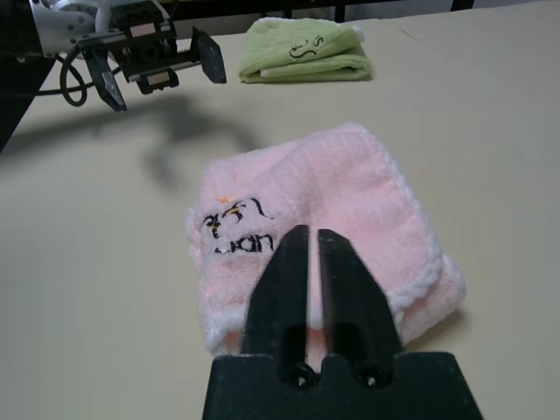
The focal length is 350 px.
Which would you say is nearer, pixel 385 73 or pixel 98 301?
pixel 98 301

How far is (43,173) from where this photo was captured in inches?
12.20

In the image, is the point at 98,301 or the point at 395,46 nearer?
the point at 98,301

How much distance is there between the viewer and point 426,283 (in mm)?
174

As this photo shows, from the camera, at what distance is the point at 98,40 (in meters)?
0.283

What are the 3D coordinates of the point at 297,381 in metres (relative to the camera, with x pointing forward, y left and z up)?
(0.065, -0.004, -0.032)

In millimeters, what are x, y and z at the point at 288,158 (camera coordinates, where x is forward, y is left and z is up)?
(229, -8, 35)

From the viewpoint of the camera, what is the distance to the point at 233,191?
0.218m

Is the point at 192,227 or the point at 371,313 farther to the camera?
the point at 192,227

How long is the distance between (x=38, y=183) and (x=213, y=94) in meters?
0.224

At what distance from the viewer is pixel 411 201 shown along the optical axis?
199 millimetres

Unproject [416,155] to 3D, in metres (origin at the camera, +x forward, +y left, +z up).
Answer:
(0.322, -0.132, 0.052)

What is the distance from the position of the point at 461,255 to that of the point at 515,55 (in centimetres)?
47.1

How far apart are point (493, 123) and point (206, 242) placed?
0.346 meters

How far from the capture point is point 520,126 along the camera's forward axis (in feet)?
1.188

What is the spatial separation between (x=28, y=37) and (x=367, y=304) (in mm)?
376

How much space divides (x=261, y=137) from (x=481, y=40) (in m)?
0.494

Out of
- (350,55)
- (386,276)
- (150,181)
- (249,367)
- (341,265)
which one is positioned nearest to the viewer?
(249,367)

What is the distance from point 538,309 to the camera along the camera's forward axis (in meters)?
0.198

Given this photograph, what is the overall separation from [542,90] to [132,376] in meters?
0.534

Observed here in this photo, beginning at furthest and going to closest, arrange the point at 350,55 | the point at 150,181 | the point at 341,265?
the point at 350,55
the point at 150,181
the point at 341,265

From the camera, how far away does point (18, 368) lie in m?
0.177

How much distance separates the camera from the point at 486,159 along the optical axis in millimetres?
315
